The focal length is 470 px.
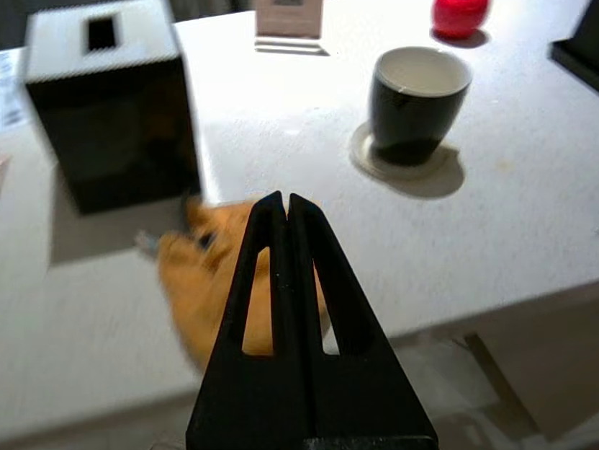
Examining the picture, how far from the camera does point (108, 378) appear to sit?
0.349 m

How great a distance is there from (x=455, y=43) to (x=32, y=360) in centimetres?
66.4

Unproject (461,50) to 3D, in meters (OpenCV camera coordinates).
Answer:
(0.223, -0.243, 0.686)

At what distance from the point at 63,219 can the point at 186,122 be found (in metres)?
0.168

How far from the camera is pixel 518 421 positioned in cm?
123.7

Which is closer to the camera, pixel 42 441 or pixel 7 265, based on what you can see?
pixel 42 441

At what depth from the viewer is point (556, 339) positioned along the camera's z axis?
3.394ft

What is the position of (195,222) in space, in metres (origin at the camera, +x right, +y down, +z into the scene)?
(-0.101, -0.003, 0.450)

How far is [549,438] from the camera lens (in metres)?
1.217

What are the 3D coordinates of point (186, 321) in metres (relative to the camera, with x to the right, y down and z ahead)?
(-0.091, 0.077, 0.371)

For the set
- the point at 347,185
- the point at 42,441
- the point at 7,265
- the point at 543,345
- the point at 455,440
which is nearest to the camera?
the point at 42,441

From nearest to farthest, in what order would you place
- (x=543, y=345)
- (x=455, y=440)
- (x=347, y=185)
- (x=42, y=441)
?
(x=42, y=441) → (x=347, y=185) → (x=543, y=345) → (x=455, y=440)

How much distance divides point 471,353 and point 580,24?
94.4cm

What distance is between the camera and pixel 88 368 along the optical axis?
1.163ft

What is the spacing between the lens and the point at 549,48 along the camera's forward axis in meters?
0.674

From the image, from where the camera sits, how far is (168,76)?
384 mm

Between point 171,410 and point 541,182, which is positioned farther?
point 541,182

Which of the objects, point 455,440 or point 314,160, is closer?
point 314,160

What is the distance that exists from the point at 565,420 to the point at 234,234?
1.043 meters

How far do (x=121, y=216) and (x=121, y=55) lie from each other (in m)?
0.164

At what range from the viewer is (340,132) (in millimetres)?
571

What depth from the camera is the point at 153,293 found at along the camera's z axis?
1.334ft

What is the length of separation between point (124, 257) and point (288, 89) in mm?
322
